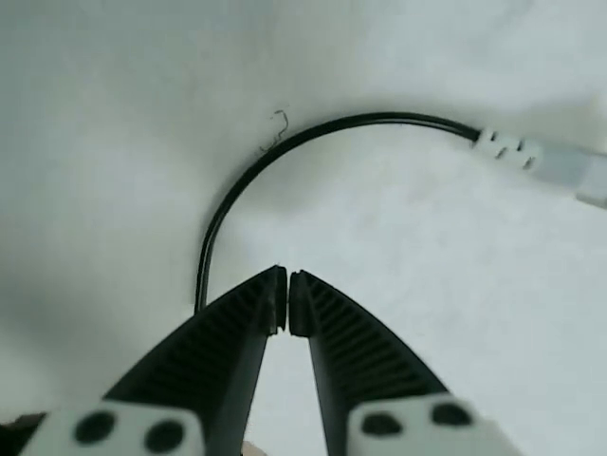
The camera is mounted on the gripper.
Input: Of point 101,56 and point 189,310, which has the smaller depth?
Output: point 101,56
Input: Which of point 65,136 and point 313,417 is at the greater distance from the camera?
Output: point 313,417
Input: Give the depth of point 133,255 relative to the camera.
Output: 17.7 centimetres
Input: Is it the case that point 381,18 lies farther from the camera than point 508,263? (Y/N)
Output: N
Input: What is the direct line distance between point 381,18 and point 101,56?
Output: 9.1 centimetres
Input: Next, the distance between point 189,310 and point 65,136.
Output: 8.5 centimetres
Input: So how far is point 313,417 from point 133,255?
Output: 12.0 centimetres
